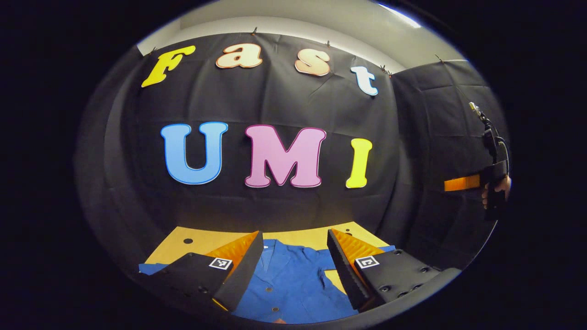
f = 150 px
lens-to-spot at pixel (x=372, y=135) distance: 72.2 centimeters
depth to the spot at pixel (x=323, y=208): 74.5 centimeters
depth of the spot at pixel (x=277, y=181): 65.6 centimeters
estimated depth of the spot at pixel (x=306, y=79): 58.2 centimeters
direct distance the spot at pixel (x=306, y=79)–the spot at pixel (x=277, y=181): 57.3 centimeters
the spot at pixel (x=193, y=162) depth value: 55.4 centimeters
